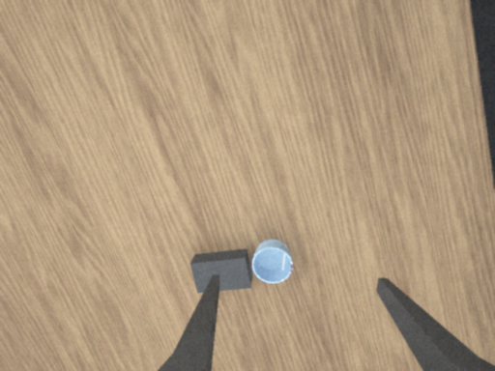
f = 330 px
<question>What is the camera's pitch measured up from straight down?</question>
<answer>18 degrees.</answer>
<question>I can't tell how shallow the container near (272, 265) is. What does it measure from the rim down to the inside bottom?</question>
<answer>15 millimeters.</answer>
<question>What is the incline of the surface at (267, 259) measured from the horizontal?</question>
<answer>0 degrees.</answer>
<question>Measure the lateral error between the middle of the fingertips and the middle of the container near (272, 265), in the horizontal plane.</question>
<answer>64 millimeters.</answer>
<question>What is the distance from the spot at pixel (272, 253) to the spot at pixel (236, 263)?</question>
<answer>32 millimeters.</answer>
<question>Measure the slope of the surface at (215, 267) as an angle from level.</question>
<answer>0 degrees.</answer>
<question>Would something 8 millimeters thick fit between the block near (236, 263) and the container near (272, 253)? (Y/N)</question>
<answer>N.</answer>
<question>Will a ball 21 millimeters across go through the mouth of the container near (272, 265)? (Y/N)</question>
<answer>Y.</answer>
